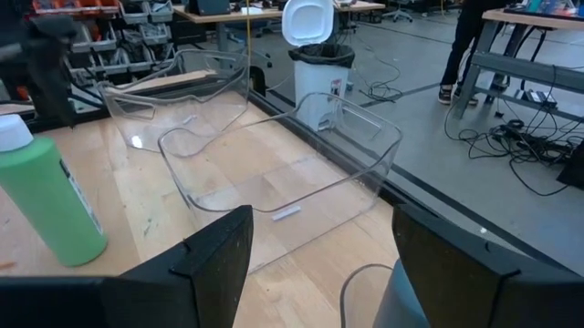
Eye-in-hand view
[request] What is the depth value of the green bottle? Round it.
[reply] 25 cm
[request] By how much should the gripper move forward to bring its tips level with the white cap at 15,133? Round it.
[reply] 14 cm
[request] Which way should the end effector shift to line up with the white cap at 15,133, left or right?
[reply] Left
